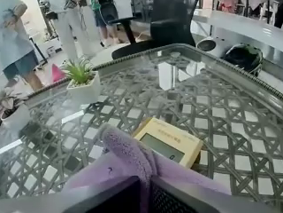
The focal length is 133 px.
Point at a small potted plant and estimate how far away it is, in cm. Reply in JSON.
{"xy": [79, 74], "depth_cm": 22.3}
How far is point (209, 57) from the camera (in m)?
0.35
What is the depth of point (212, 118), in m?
0.21
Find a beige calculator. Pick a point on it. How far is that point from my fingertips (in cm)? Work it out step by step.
Where the fingertips would meet: at (138, 175), depth ≈ 10.7 cm
Beige calculator: at (168, 142), depth ≈ 15.6 cm
Forward = object depth - fingertip depth = 15.6 - 10.7 = 4.9 cm
Right of the fingertips ≈ 3.3 cm
Down from the fingertips ≈ -1.7 cm
Straight-line distance = √(forward² + right² + down²) = √(4.9² + 3.3² + (-1.7)²) = 6.1 cm
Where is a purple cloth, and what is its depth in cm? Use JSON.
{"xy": [128, 165], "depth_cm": 11.8}
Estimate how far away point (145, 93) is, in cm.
27.8
